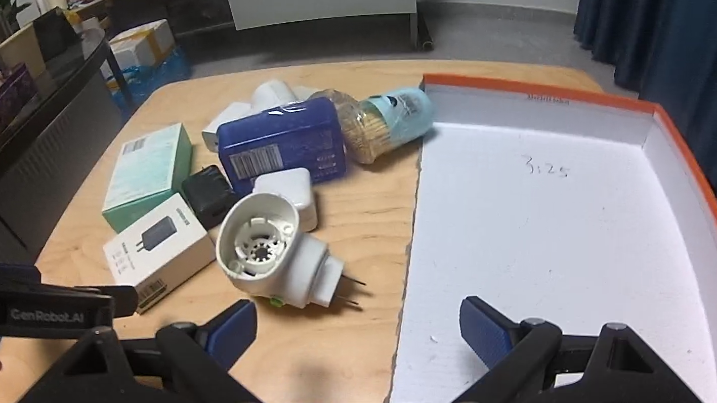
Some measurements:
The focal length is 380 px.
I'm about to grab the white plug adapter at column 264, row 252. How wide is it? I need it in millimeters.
Around 68 mm.
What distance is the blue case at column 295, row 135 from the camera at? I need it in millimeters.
Around 258 mm.
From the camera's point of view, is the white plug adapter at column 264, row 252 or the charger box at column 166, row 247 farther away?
The charger box.
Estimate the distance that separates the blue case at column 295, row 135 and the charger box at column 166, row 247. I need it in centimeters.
Around 11.7 cm.
